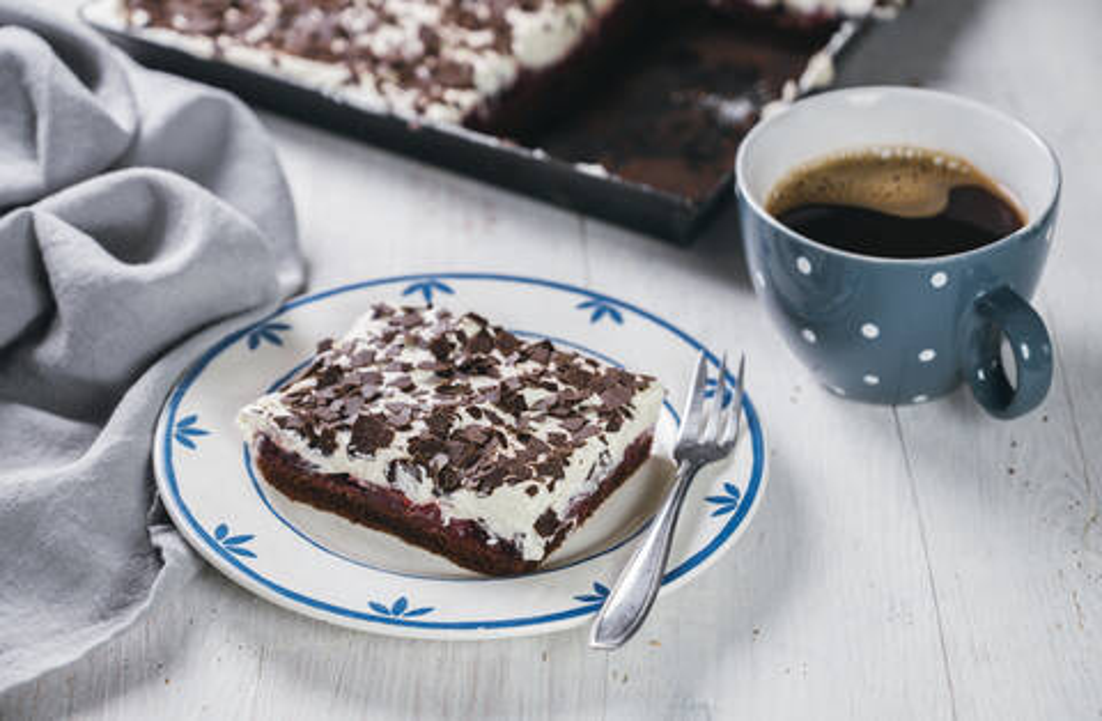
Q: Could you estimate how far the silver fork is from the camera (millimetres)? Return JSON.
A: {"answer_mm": 597}
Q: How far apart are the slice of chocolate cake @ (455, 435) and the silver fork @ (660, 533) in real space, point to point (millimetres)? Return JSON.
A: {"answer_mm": 71}
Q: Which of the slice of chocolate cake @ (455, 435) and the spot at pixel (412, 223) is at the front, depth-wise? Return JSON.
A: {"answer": "slice of chocolate cake @ (455, 435)"}
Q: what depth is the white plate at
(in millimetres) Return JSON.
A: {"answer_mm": 610}
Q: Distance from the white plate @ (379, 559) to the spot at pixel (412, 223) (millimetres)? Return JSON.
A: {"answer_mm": 208}
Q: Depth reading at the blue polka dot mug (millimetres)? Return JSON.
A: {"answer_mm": 635}
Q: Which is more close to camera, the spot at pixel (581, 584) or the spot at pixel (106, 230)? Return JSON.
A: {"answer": "spot at pixel (581, 584)"}
